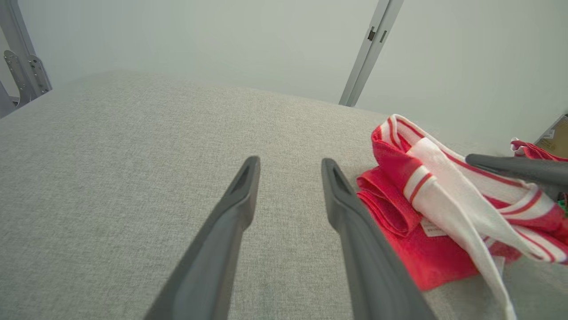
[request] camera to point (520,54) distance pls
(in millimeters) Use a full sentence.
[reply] Point (520,54) has a depth from the camera of 613mm.
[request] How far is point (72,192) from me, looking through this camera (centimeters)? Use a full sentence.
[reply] In camera coordinates, point (72,192) has a depth of 17cm.
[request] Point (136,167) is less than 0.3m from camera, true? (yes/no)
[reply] Yes
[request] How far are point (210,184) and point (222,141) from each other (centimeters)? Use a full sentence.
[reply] The Euclidean distance from point (210,184) to point (222,141) measures 7cm.
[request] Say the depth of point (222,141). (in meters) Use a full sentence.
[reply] From the lens, point (222,141) is about 0.26m away.
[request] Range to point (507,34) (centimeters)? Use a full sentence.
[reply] The estimated depth of point (507,34) from the camera is 58cm.
